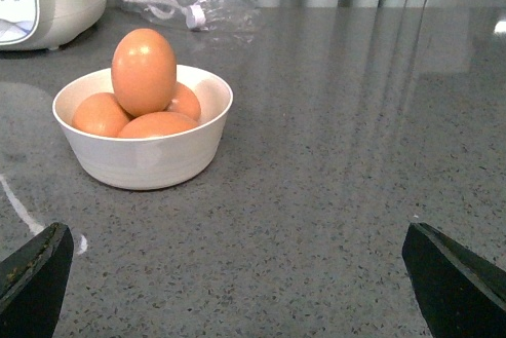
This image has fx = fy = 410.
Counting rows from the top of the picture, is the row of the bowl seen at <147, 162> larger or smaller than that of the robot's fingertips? The row number is smaller for the bowl seen at <147, 162>.
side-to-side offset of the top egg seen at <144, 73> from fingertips From here, 4.1 cm left.
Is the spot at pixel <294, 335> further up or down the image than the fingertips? The spot at pixel <294, 335> is further down in the image.
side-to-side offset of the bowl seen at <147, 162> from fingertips From here, 3.7 cm left.
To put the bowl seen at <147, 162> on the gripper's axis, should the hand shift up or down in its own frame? The gripper should go down.
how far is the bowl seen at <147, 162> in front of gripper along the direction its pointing That'd be 12.2 cm.
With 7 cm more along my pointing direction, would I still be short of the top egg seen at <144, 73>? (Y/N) Y
